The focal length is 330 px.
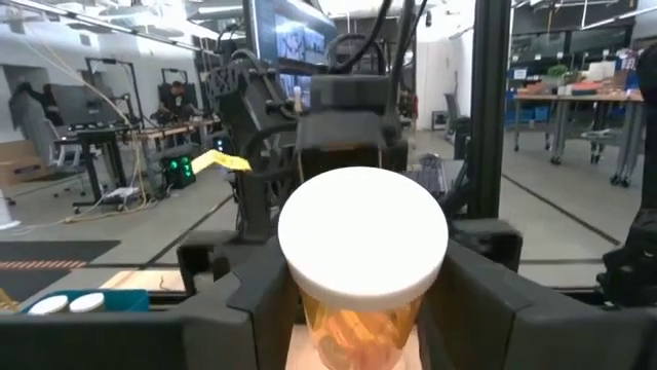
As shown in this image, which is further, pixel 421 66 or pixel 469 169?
pixel 421 66

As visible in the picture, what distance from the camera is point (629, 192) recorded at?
332.7cm

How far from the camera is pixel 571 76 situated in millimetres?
4066

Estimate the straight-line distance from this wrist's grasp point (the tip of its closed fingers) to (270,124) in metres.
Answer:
0.28

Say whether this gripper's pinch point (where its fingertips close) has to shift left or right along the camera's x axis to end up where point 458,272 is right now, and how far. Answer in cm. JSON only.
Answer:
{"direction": "right", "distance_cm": 2.0}

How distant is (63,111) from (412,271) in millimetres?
4573

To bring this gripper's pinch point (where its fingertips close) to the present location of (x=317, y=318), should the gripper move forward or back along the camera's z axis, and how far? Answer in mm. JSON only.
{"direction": "back", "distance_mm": 20}

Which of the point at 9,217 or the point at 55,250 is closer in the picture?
the point at 55,250

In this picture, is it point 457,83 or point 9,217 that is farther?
point 457,83

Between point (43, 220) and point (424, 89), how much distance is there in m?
5.18

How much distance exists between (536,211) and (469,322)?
11.815ft

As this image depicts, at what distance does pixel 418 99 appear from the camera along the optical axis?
506.4 centimetres

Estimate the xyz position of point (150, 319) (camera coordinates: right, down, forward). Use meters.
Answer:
(-0.019, 0.014, 0.036)

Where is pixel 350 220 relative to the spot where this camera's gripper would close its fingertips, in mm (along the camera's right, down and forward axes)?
(-5, -10, -21)

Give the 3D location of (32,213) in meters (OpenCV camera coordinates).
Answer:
(-3.584, 0.303, 3.940)

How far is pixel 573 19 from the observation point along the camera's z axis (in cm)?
492.1

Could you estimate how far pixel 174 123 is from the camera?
445.6 cm

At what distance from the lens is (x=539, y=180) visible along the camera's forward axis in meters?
3.91

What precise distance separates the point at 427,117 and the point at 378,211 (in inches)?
207.16

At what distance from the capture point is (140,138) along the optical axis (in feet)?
12.91

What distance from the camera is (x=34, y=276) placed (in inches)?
100.57

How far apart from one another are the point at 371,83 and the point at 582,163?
5.42 metres

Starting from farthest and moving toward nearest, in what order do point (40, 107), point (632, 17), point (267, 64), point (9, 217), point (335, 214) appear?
point (632, 17) → point (40, 107) → point (9, 217) → point (267, 64) → point (335, 214)

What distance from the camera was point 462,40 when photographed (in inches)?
184.44

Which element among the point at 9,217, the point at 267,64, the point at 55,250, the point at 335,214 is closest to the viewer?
the point at 335,214

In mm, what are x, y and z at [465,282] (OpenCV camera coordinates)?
(31, 21, 75)

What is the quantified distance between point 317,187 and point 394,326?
1.70 inches
